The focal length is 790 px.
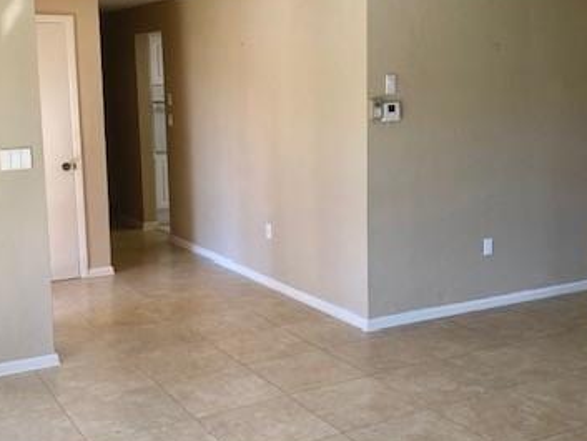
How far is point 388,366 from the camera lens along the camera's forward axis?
14.3ft

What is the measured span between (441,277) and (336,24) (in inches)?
69.6

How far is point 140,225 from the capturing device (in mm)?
8490

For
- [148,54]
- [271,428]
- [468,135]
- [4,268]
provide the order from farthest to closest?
[148,54]
[468,135]
[4,268]
[271,428]

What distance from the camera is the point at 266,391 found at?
13.3ft

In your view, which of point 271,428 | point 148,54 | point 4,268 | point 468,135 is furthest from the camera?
point 148,54

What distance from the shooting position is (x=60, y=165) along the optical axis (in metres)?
6.30

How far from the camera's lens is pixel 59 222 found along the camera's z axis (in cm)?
639

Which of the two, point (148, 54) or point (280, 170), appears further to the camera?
point (148, 54)

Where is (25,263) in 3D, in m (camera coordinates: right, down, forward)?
(-1.46, 0.23, 4.35)

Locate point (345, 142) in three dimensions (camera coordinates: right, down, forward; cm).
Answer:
(32, -49, 495)

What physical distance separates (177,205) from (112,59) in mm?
2131

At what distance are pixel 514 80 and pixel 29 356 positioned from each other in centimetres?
349

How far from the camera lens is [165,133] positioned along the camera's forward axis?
806 centimetres

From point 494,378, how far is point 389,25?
2124 mm

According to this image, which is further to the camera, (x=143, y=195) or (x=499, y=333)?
(x=143, y=195)

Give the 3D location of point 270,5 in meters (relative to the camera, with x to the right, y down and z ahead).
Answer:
(-0.17, -1.53, 5.61)

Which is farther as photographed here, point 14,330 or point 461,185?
point 461,185

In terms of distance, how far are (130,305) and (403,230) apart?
205cm

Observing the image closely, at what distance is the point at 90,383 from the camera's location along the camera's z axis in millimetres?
4226

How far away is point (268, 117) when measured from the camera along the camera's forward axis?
582 cm

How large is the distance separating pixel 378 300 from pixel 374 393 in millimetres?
1031

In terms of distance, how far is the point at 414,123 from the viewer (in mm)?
4919
